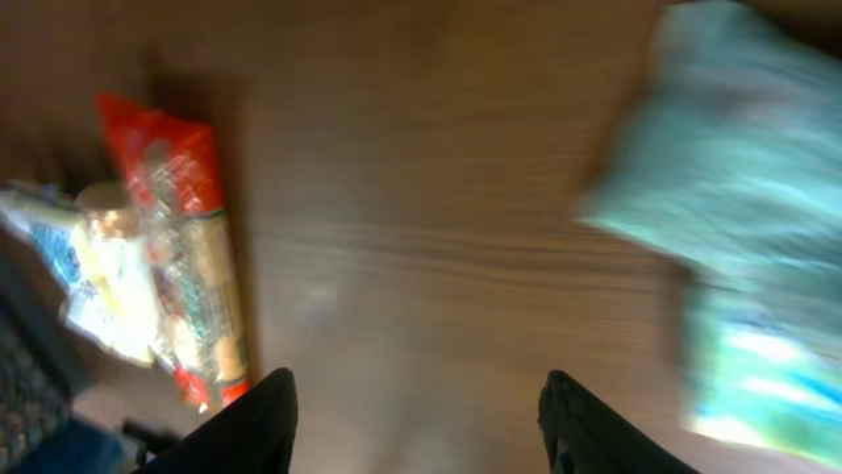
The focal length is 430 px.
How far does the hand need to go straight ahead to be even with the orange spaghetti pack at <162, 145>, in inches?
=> 7.6
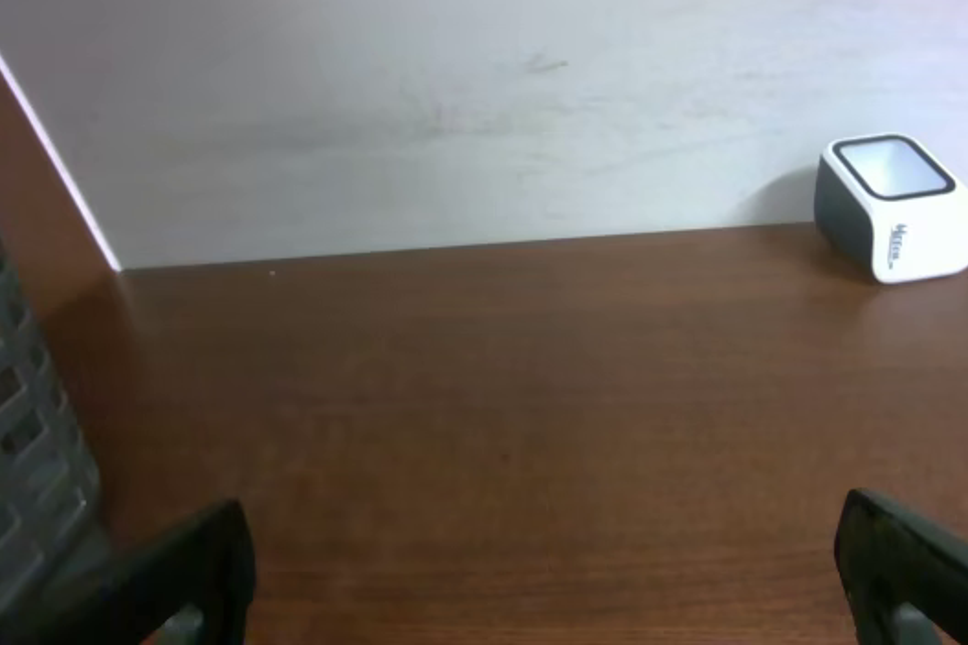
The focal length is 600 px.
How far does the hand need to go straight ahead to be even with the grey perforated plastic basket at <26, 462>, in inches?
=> 5.2
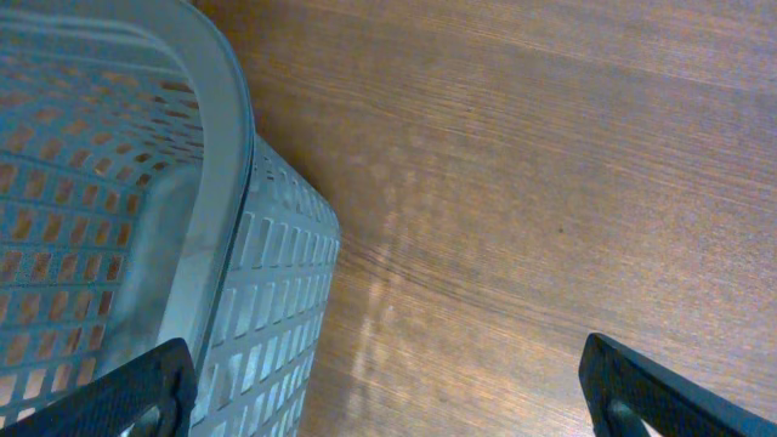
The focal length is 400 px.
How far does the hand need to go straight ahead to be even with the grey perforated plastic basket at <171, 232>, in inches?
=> 12.3
